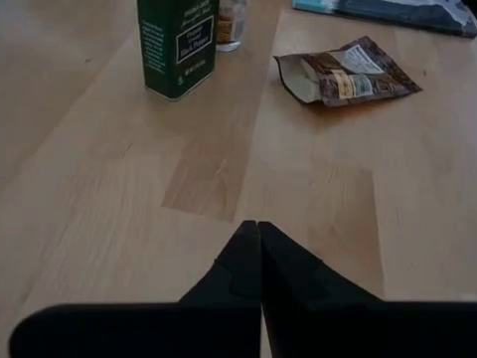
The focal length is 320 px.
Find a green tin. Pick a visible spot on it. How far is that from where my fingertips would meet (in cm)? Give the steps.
Where the fingertips would meet: pixel (260, 238), depth ≈ 11.0 cm
Green tin: pixel (176, 21), depth ≈ 20.4 cm
Ahead = object depth − fingertip depth = 20.4 − 11.0 = 9.4 cm
Right of the fingertips ≈ -4.5 cm
Down from the fingertips ≈ -12.1 cm
Total distance = √(ahead² + right² + down²) = √(9.4² + (-4.5)² + (-12.1)²) = 16.0 cm
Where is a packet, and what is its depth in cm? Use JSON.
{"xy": [351, 75], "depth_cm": 25.6}
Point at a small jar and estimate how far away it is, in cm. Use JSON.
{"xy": [227, 23], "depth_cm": 27.4}
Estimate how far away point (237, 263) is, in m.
0.075
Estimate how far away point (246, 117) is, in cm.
24.1
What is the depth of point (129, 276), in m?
0.159
